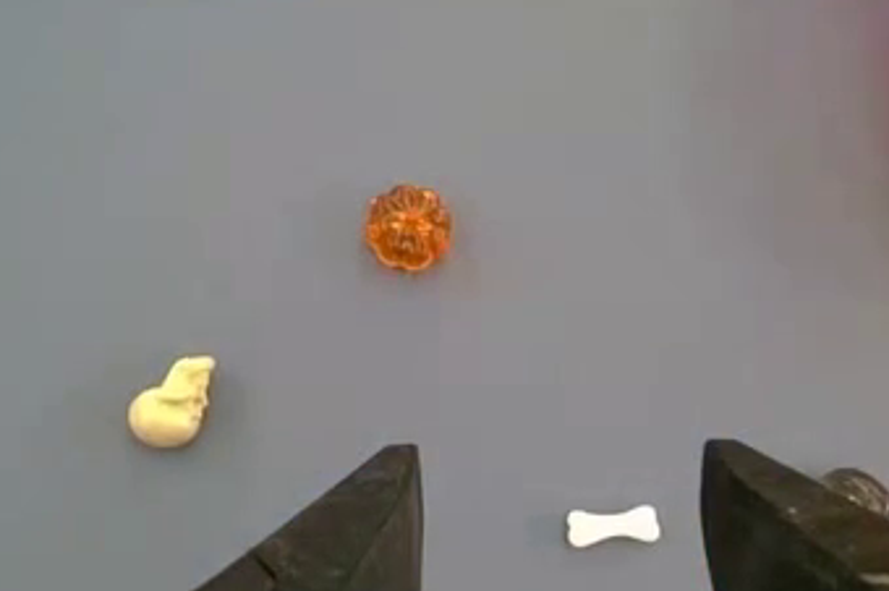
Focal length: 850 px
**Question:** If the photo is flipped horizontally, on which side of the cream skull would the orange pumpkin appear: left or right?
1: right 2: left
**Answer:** 2

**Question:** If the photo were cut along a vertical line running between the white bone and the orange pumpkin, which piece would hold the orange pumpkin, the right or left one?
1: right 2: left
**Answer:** 2

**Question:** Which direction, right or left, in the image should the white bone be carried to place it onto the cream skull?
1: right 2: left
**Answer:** 2

